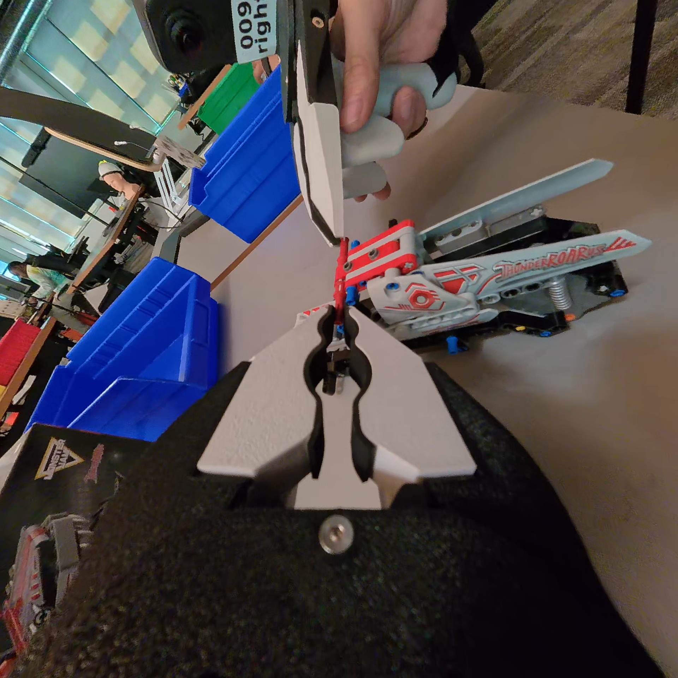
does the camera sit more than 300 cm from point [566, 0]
no
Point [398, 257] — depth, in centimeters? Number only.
12.7
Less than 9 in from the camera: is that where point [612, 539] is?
yes
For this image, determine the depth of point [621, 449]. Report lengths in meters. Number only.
0.126
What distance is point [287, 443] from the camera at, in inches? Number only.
2.7
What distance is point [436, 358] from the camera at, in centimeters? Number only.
19.7
